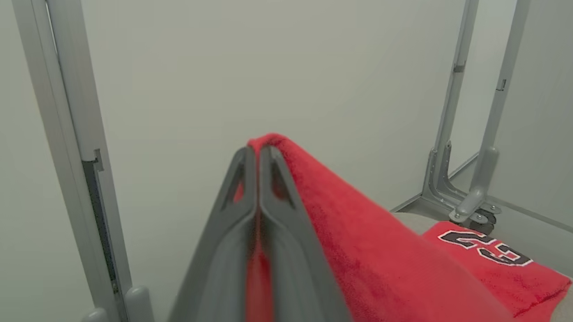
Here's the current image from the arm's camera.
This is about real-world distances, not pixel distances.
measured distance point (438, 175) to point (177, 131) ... 37.6 in
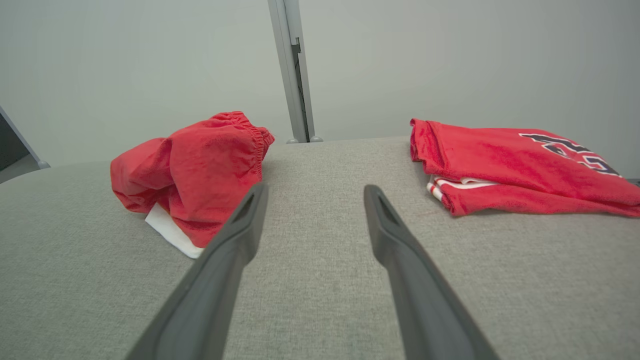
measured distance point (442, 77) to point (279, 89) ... 16.3 in
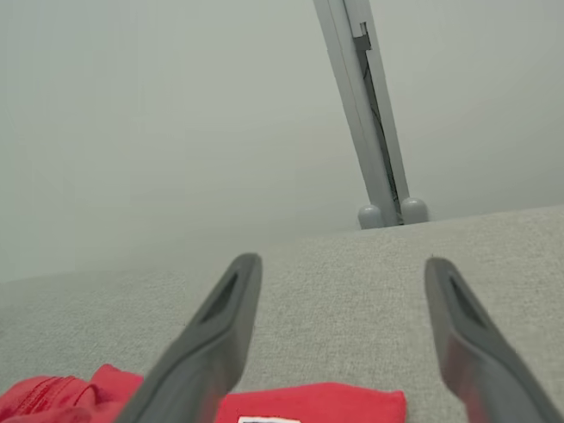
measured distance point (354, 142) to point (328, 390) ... 18.9 in
